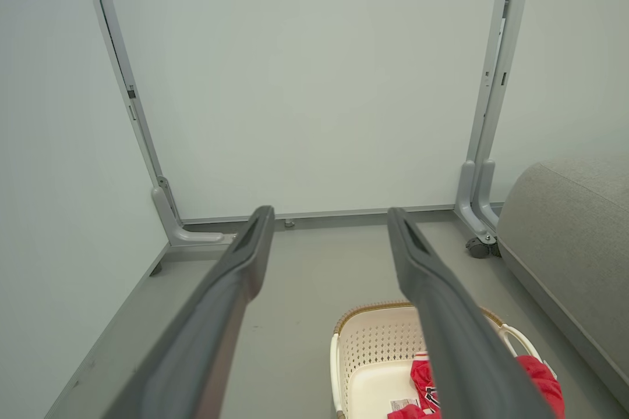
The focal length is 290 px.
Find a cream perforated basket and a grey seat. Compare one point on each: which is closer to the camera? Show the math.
Cream perforated basket: pixel (368, 343), depth ≈ 54.1 cm
Grey seat: pixel (590, 249), depth ≈ 47.5 cm
Depths: 47.5 < 54.1
Answer: grey seat
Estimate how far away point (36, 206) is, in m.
0.435
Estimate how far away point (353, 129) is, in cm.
83.3
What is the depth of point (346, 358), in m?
0.517
